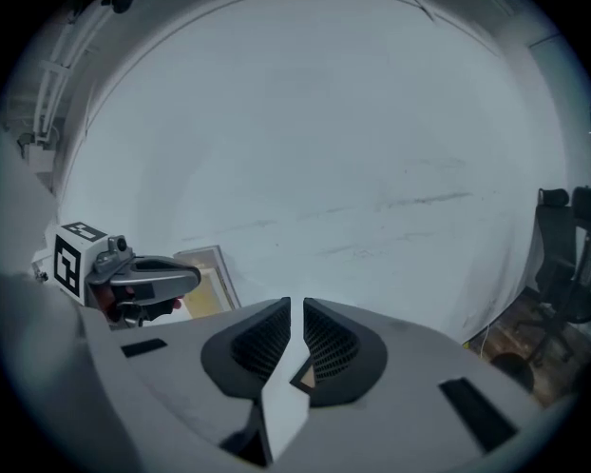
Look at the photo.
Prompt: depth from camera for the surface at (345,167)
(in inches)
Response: 12.9

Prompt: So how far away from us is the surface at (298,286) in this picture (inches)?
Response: 17.0

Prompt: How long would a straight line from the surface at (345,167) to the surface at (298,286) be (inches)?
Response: 14.3

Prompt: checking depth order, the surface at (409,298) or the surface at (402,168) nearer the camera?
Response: surface at (402,168)

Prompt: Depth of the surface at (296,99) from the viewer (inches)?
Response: 11.2

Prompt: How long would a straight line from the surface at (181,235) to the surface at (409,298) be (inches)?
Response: 32.9

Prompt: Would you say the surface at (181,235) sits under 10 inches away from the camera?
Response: no

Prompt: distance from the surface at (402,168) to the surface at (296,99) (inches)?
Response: 13.3

